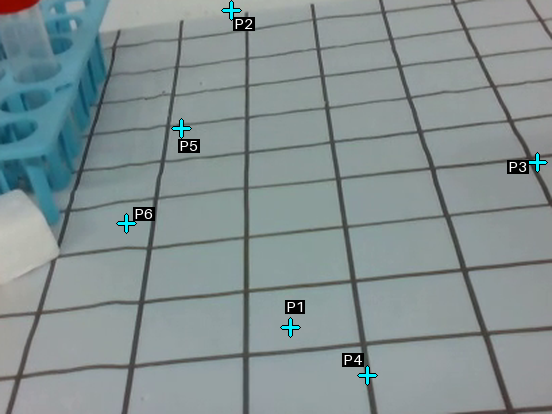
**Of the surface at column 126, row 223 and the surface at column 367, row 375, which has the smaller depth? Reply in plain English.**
The surface at column 367, row 375, by the look of it.

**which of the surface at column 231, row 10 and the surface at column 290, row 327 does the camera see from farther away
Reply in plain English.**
That would be the surface at column 231, row 10.

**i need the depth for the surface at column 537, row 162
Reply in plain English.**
Close to 36.2 centimetres.

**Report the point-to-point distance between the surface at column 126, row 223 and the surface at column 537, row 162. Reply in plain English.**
Estimated: 18.1 centimetres.

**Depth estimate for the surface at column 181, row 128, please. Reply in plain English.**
I'd estimate 41.4 centimetres.

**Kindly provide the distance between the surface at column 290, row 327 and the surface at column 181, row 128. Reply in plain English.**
Looks like 15.5 centimetres.

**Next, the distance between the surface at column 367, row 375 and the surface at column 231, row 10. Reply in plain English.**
About 30.4 centimetres, straight-line.

